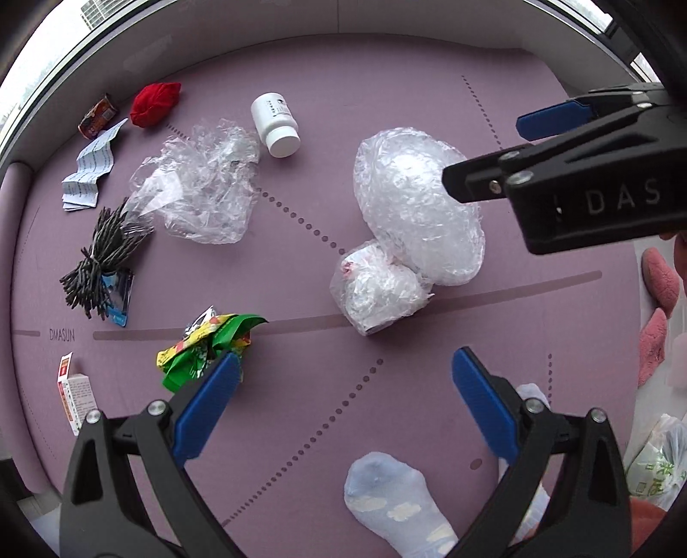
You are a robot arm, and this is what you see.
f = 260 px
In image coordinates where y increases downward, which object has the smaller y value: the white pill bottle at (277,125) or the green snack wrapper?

The white pill bottle

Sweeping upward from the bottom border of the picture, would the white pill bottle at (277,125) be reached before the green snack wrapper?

No

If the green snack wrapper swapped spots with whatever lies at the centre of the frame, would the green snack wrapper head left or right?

Right

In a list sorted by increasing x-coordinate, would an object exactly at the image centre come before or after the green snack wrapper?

After

